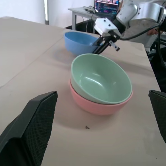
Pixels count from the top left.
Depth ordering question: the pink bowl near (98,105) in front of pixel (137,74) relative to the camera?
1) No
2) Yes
2)

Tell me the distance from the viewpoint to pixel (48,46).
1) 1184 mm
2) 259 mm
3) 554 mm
3)

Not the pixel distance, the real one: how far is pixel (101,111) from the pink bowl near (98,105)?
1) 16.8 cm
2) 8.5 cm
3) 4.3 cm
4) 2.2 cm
4)

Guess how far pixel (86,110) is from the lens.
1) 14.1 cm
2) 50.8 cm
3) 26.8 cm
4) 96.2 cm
3)

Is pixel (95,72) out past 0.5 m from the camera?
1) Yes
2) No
2)

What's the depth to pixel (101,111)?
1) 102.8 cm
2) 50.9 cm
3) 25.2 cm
3)

